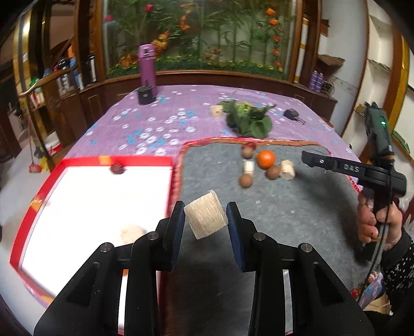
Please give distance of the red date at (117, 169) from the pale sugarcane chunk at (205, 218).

Just about 22.1 centimeters.

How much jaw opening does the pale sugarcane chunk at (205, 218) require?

I'd say 2.6 centimeters.

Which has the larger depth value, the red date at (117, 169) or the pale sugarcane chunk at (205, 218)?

the red date

